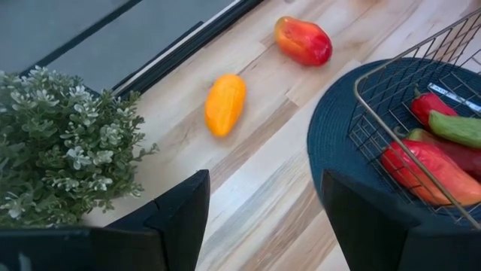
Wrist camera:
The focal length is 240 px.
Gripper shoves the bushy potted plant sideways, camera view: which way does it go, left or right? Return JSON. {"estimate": "left"}
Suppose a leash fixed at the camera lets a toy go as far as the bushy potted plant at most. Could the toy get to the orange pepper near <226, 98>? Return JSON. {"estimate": "no"}
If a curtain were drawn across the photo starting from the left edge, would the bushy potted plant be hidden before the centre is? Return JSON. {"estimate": "yes"}
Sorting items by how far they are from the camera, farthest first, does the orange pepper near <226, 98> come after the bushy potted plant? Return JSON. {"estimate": "no"}
